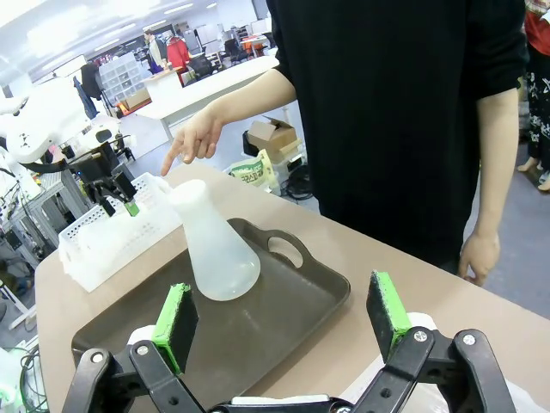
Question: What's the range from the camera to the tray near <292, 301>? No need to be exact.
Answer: around 16 in

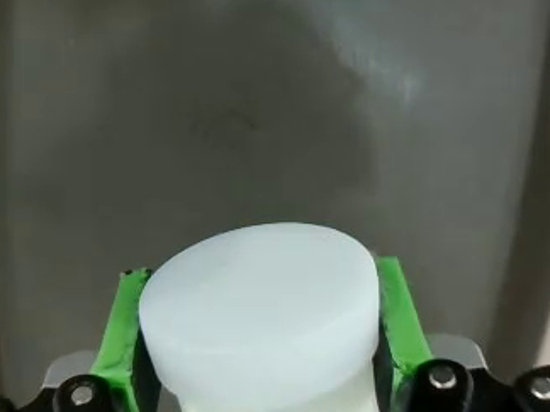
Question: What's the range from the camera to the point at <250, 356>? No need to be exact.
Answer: around 5 in

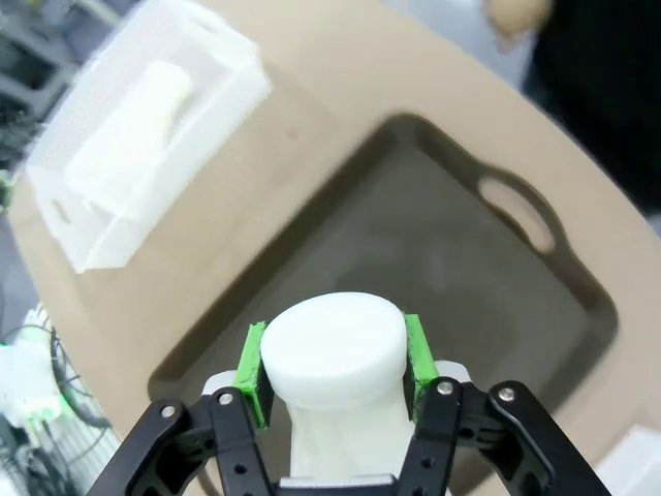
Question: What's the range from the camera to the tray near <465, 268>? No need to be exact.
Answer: around 12 in

